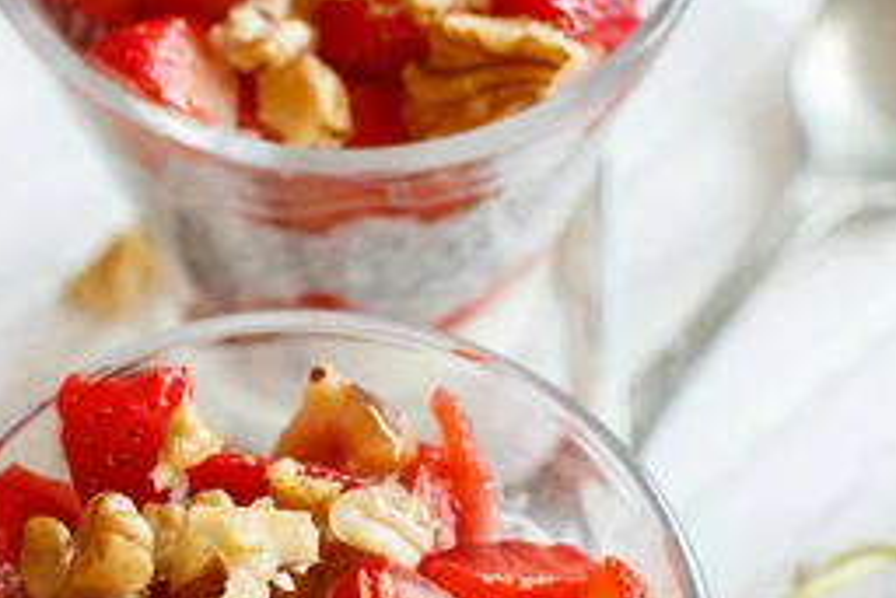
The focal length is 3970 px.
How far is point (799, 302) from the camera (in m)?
0.494
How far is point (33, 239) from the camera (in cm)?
50.2
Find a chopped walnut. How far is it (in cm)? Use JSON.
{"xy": [484, 71], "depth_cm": 43.4}
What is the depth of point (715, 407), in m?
0.488
